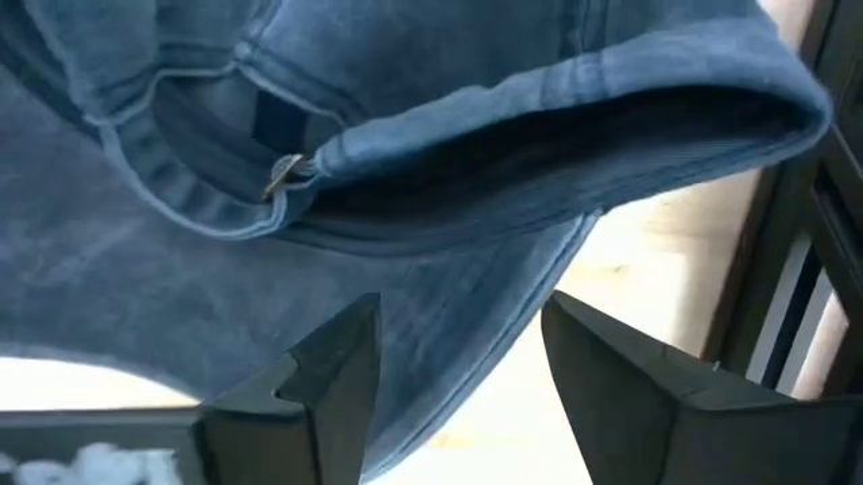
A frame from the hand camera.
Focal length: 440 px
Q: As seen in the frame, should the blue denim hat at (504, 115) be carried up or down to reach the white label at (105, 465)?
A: down
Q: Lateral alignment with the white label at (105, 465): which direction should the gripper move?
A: left
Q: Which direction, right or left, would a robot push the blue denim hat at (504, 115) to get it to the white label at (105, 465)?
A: left
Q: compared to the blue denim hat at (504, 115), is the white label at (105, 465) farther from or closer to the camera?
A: closer
